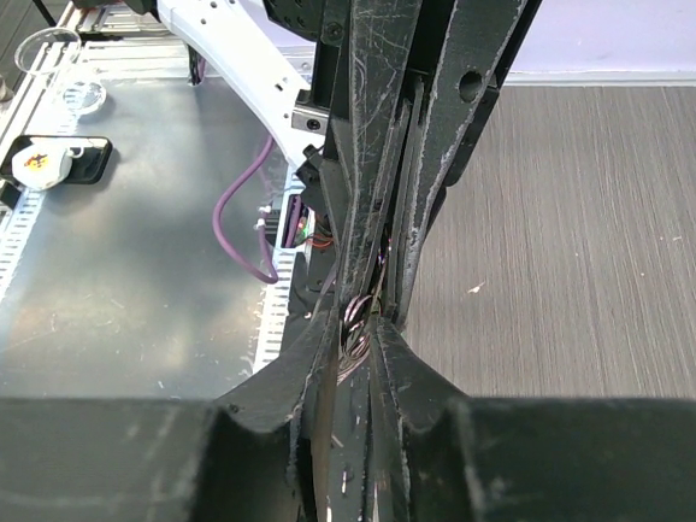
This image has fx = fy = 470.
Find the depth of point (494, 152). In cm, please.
61.2

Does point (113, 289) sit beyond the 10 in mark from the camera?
Yes

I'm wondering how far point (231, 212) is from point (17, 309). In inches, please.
11.1

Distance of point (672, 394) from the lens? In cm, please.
45.6

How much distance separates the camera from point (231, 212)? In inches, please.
24.0

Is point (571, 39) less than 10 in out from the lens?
No

